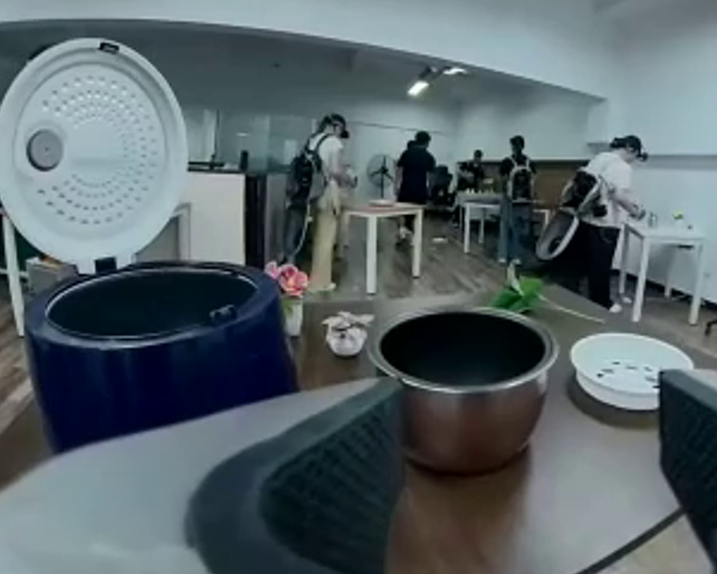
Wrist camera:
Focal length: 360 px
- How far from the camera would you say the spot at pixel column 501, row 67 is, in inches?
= 104.9
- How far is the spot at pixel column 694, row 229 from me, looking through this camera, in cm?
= 196.1
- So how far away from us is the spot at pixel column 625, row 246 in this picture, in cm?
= 267.6
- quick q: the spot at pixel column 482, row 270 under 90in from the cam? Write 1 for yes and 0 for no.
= 0
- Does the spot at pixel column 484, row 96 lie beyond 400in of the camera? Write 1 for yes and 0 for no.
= 0
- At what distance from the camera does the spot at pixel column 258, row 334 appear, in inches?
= 14.7
